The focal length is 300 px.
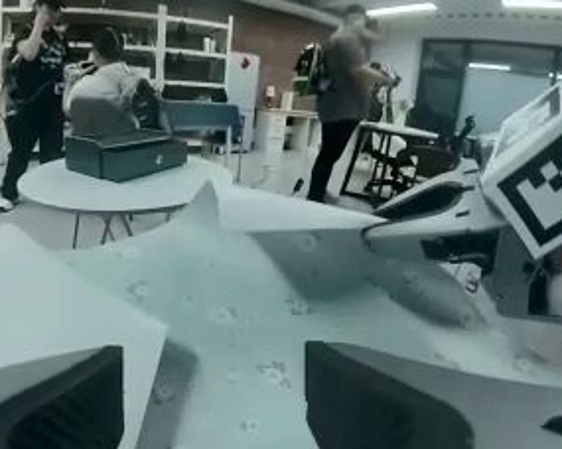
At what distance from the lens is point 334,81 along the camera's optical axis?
200.0 centimetres

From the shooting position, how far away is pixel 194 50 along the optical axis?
11.382 feet

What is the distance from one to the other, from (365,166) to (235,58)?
7.920 feet

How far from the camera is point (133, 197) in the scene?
473mm

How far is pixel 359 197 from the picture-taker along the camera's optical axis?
10.046ft

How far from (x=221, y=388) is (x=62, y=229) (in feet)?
6.189

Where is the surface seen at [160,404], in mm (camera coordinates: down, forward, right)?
(126, 177, -76)

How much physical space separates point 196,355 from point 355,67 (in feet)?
6.956

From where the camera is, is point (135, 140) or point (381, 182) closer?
point (135, 140)

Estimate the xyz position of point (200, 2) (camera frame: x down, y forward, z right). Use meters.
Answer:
(-3.276, 3.577, -1.050)

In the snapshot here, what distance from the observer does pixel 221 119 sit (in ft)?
8.369

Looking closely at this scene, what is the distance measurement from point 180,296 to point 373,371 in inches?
8.79

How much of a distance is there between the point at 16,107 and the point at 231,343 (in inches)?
90.42

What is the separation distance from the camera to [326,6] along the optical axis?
4.428m

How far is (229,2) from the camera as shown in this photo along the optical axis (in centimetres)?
381.9

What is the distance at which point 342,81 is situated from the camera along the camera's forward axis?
198.7 centimetres

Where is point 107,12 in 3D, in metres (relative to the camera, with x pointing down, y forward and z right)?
(-2.507, 2.570, -1.920)

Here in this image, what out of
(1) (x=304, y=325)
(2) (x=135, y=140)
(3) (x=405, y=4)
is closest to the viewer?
(1) (x=304, y=325)

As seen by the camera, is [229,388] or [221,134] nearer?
[229,388]

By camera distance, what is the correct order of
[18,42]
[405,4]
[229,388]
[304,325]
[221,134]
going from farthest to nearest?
[405,4] > [221,134] > [18,42] > [304,325] > [229,388]

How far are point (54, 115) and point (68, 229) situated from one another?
2.887 feet

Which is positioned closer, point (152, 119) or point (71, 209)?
point (71, 209)

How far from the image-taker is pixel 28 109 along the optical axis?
1469mm
